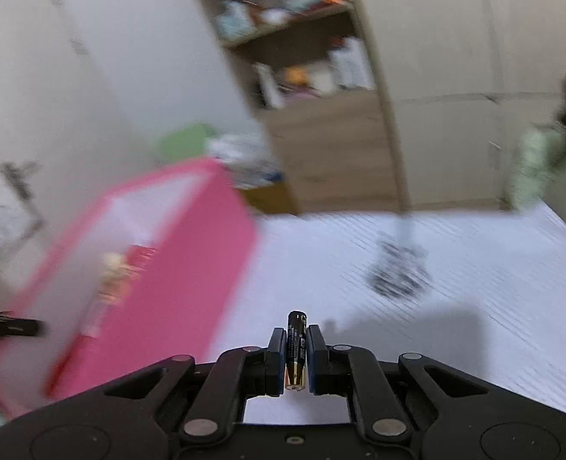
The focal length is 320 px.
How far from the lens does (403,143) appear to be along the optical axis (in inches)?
39.80

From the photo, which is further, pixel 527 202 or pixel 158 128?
pixel 158 128

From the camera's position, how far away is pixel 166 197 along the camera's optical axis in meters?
0.366

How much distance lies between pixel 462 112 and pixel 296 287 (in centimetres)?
91.1

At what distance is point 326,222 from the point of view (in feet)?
1.122

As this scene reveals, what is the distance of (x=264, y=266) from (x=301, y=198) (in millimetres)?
1005

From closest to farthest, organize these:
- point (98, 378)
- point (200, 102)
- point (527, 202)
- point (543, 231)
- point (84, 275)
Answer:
point (98, 378) < point (543, 231) < point (84, 275) < point (527, 202) < point (200, 102)

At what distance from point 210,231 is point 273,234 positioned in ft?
0.316

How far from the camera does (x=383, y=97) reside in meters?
0.929

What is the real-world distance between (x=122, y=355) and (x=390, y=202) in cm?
116.7

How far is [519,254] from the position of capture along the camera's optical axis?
8.84 inches

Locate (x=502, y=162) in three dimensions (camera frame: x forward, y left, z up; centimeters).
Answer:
(91.8, -76.0, 25.9)

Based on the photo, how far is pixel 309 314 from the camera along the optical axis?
10.22 inches

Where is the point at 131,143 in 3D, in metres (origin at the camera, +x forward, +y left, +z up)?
(1.596, 0.833, 0.497)

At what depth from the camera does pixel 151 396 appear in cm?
6.3

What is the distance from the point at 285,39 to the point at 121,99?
3.202 ft

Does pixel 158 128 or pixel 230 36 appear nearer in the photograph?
pixel 230 36

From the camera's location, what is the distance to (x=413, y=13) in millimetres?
709

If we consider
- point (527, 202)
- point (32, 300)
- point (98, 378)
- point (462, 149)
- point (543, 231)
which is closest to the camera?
point (98, 378)

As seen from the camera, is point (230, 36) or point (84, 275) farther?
point (230, 36)

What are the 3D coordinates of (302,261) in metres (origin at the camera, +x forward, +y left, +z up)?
(0.311, -0.018, -0.031)

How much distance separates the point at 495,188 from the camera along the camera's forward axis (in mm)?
990

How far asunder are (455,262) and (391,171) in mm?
931
